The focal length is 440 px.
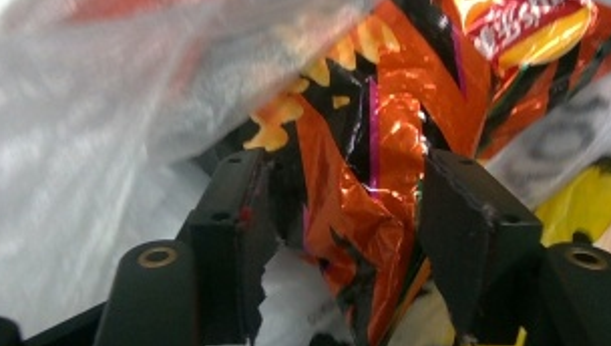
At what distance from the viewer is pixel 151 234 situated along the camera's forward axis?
0.175m

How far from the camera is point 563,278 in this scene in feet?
0.213

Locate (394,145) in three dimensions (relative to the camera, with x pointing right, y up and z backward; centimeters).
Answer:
(2.7, 0.8, -13.1)

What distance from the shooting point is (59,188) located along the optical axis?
18.4 cm

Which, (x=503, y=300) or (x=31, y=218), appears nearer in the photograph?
(x=503, y=300)

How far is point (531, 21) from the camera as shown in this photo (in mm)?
162

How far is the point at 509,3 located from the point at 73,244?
0.633 ft

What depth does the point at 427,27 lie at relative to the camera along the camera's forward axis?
6.24 inches

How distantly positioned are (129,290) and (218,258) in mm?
16

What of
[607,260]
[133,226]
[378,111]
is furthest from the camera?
[133,226]

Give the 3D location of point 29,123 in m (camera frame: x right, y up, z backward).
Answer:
(-0.127, 0.023, -0.200)

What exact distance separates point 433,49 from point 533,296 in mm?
105

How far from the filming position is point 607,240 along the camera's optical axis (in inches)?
7.61

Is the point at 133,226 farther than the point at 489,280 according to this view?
Yes

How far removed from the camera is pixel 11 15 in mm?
239

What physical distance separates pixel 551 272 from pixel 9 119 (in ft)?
0.738

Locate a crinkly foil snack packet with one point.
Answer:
(402, 161)

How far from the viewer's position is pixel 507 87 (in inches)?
6.25
